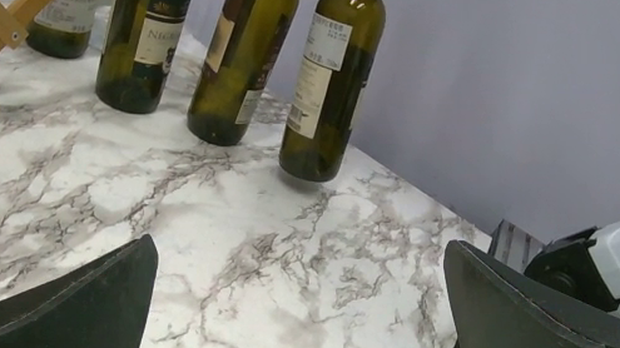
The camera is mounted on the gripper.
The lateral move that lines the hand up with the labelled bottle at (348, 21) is 1.3 inches to the right.
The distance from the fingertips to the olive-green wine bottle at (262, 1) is 16.5 inches.
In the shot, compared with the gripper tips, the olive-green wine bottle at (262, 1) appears higher.
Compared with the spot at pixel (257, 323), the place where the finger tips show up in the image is higher.
